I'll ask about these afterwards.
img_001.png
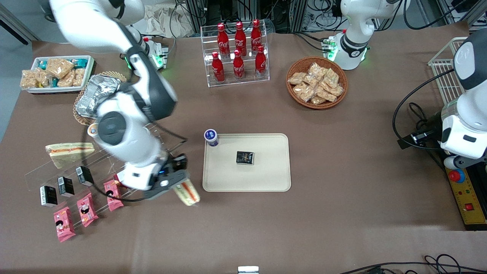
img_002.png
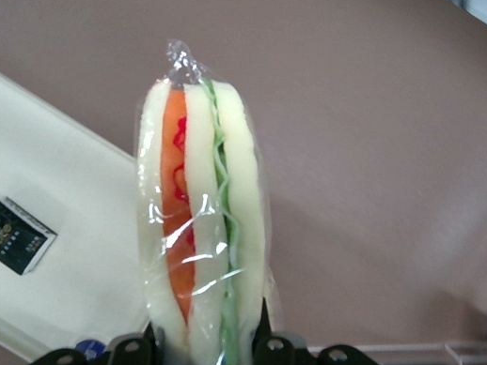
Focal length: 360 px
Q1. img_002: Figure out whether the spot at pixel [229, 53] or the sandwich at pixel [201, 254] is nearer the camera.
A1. sandwich at pixel [201, 254]

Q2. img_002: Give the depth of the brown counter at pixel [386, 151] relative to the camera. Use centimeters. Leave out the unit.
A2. 41.7

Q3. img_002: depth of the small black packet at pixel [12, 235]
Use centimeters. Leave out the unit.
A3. 38.7

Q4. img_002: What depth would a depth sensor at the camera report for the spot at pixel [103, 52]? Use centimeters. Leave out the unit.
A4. 41.4

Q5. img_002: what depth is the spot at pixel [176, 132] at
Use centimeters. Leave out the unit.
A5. 14.3

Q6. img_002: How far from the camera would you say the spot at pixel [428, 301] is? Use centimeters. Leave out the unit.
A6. 42.0

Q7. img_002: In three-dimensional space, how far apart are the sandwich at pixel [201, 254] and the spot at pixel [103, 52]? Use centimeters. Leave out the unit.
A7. 36.6

